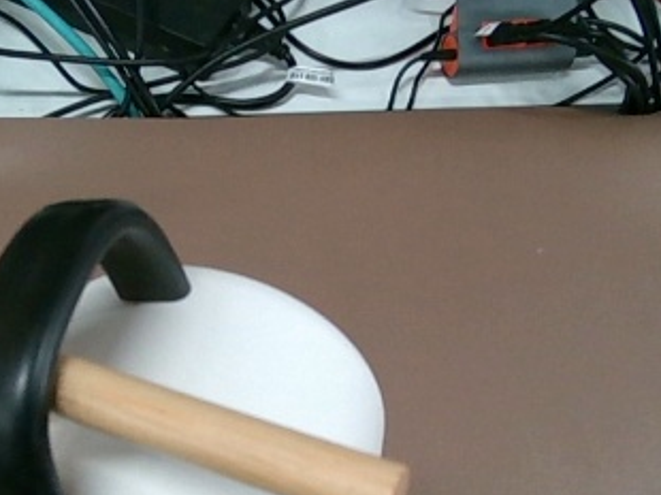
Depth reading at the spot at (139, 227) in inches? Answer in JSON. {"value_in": 5.6}
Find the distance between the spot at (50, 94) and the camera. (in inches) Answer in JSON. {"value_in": 21.1}
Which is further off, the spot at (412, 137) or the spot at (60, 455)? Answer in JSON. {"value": "spot at (412, 137)"}
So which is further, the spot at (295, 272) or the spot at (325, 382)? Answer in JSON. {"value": "spot at (295, 272)"}
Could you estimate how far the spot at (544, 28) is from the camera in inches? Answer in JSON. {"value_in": 22.7}
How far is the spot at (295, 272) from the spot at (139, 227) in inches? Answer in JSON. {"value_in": 14.3}
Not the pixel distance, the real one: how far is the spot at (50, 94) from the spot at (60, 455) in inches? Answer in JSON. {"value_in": 17.5}
